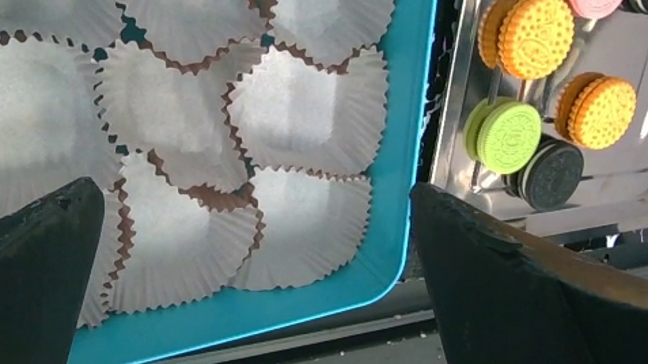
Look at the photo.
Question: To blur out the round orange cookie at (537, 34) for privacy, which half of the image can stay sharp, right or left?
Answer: left

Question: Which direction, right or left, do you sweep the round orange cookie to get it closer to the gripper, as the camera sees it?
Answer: left

